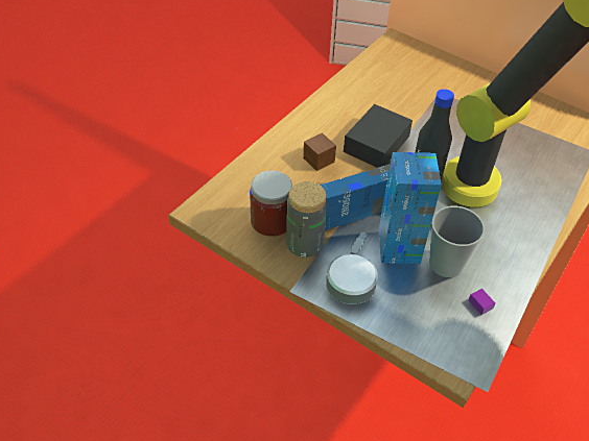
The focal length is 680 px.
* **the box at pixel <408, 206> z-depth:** 108.5 cm
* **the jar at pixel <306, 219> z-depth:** 111.8 cm
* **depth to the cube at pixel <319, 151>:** 131.5 cm
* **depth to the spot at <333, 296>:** 113.8 cm
